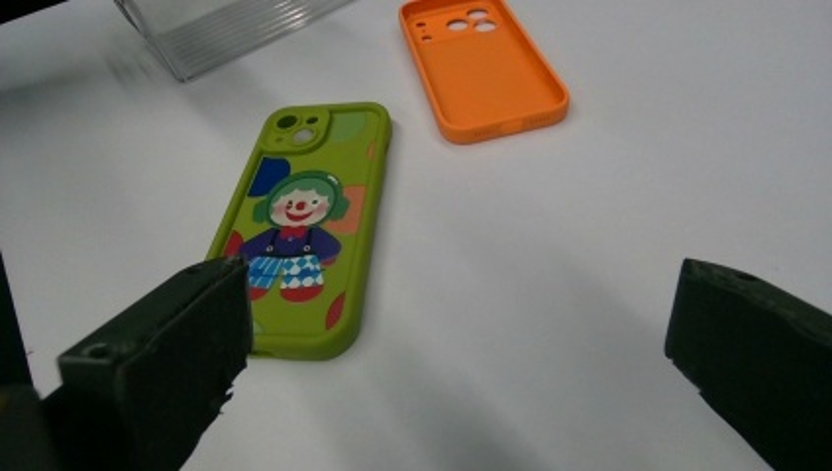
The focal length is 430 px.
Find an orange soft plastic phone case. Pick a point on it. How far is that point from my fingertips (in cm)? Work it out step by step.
Where the fingertips would meet: pixel (449, 260), depth ≈ 11.2 cm
Orange soft plastic phone case: pixel (497, 93), depth ≈ 25.9 cm
Forward = object depth - fingertip depth = 25.9 - 11.2 = 14.7 cm
Right of the fingertips ≈ 4.1 cm
Down from the fingertips ≈ -9.3 cm
Distance = √(forward² + right² + down²) = √(14.7² + 4.1² + (-9.3)²) = 17.9 cm
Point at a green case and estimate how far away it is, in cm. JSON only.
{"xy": [299, 220], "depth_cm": 20.4}
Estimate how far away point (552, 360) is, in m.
0.161
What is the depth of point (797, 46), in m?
0.251
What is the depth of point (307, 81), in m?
0.298
